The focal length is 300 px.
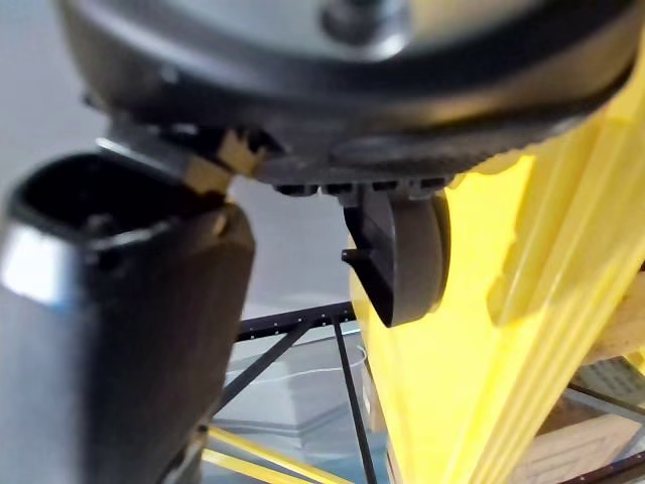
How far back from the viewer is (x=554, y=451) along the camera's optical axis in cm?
53.5

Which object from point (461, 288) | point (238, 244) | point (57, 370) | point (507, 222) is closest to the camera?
point (57, 370)

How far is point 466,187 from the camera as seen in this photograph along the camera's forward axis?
174 millimetres

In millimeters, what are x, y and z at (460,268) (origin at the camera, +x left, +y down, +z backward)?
(-81, 13, -190)

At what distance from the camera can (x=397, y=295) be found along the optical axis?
215 millimetres

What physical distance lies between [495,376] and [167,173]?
0.598 ft

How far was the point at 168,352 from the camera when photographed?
0.053 metres

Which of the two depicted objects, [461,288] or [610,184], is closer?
[610,184]

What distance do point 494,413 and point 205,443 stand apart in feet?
0.532

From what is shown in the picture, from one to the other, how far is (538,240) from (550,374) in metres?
0.072

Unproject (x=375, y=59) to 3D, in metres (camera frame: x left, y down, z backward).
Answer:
(-0.006, -0.027, -0.044)

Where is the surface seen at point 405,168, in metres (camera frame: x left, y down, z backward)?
(-0.017, -0.018, -0.068)

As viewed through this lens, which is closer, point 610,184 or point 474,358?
point 610,184

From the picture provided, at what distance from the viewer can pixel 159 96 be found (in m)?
0.047

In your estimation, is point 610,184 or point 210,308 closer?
point 210,308

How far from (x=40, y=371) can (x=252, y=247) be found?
3.9 centimetres

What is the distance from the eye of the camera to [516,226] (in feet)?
0.445

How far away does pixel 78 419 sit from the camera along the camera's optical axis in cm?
4.4

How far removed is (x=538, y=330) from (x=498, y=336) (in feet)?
0.101

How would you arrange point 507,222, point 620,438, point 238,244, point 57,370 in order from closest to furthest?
1. point 57,370
2. point 238,244
3. point 507,222
4. point 620,438

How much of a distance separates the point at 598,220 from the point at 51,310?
0.448 feet

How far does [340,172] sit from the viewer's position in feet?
0.226

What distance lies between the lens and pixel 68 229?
0.040 m
